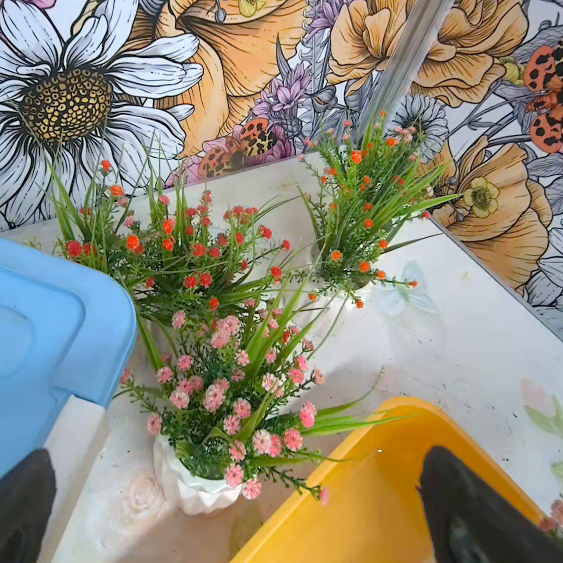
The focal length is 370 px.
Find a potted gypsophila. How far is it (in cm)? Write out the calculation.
Position in the image: (378, 181)
Edge pixels: (328, 293), (406, 129)
Span in pixels = √((406 - 328)² + (293 - 129)²) = 182 px
True span ≈ 21.3 cm
Depth = focal length × true span / span in pixels = 370 × 21.3 / 182 = 43.3 cm
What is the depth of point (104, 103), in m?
0.45
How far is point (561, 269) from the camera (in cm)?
58.4
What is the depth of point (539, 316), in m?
0.63
